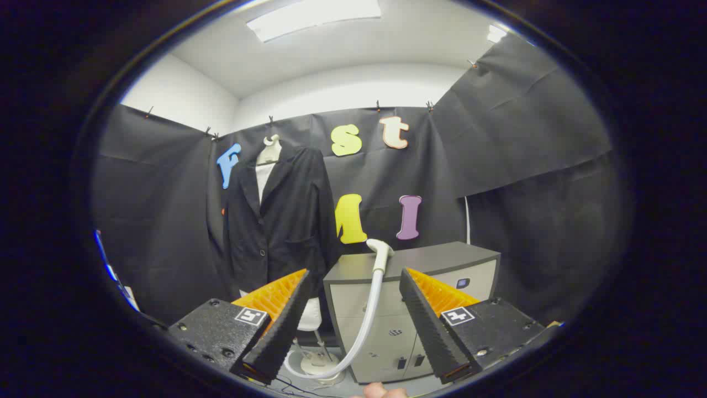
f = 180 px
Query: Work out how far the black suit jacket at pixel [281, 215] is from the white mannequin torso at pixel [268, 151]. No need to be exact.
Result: about 317 millimetres
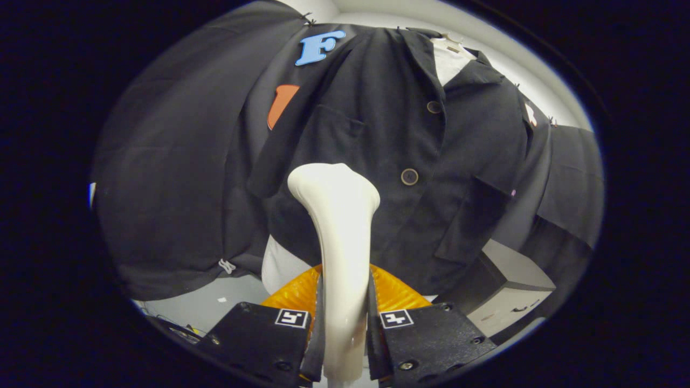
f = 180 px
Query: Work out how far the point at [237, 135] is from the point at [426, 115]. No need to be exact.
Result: about 889 millimetres
